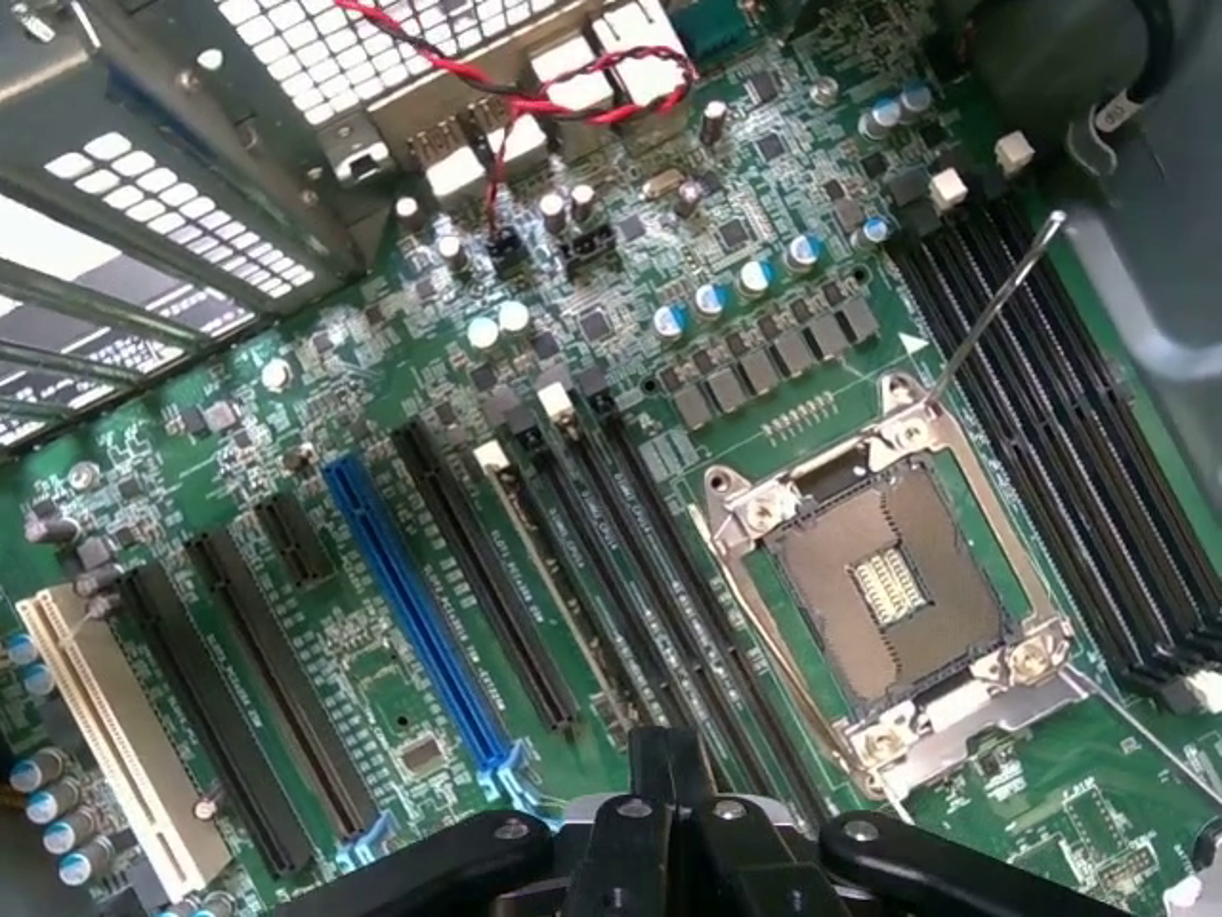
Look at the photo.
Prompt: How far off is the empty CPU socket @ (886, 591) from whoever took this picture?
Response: About 8.2 in from the camera.

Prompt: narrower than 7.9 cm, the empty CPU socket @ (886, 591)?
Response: Yes.

